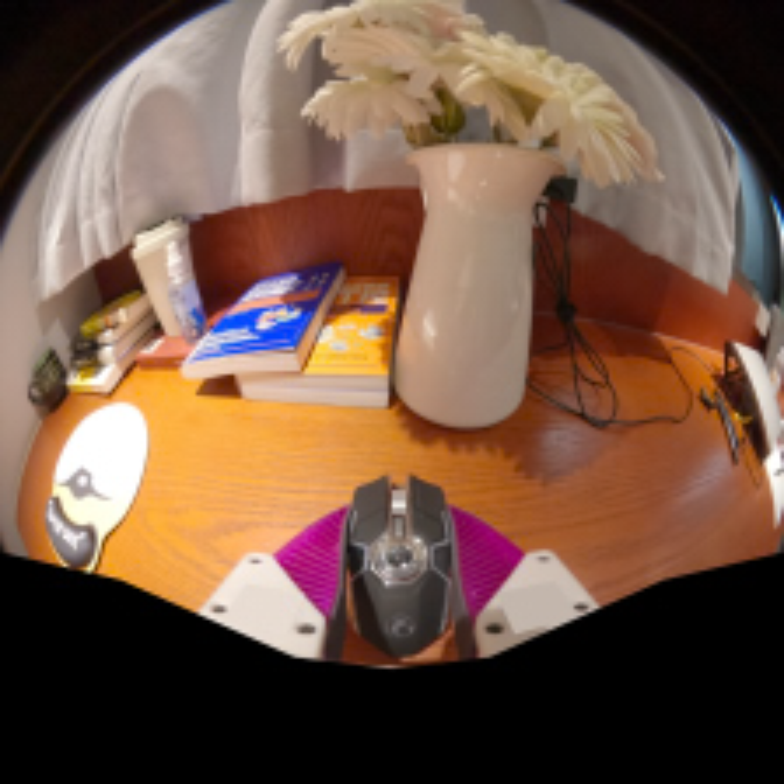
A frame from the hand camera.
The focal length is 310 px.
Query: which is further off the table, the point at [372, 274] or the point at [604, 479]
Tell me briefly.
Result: The point at [372, 274] is higher.
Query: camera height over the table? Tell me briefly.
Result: It's 20.2 centimeters up.
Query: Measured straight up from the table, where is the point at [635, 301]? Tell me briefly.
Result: Its height is 5.3 centimeters.
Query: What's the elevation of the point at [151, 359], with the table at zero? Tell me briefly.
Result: Its height is 1.7 centimeters.
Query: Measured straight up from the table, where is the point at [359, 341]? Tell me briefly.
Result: It's 3.9 centimeters up.
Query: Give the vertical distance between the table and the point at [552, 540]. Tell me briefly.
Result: It's 0.0 centimeters up.
